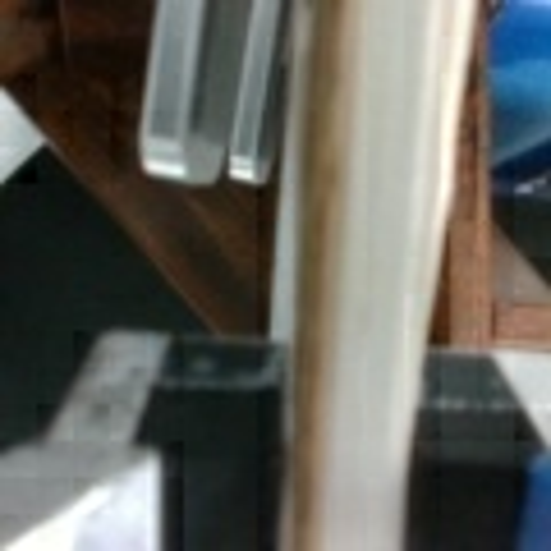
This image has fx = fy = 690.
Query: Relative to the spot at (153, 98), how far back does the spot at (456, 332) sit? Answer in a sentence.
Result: Along the viewing axis, the spot at (456, 332) lies beyond the spot at (153, 98) by 5.2 inches.
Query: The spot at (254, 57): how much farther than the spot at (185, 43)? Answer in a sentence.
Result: The distance from the camera to the spot at (254, 57) exceeds that to the spot at (185, 43) by 1.7 inches.
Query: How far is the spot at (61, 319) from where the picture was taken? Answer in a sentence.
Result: The photo places the spot at (61, 319) at a depth of 22.9 inches.
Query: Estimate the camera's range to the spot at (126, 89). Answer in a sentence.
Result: The z-distance from the camera to the spot at (126, 89) is 13.6 inches.
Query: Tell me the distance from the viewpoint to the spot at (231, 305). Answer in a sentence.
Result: Measured from the camera, the spot at (231, 305) is 13.5 inches away.
